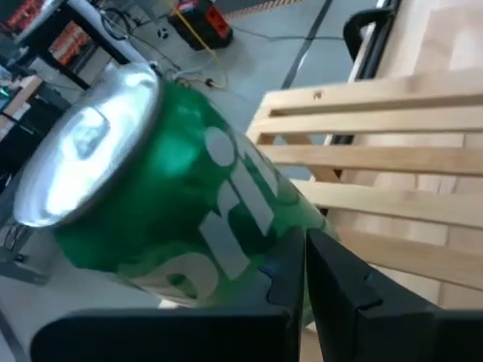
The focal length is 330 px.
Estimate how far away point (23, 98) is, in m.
2.11
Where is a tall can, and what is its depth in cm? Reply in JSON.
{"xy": [167, 206], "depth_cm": 8.0}
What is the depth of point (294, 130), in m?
0.24
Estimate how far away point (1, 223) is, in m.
2.12
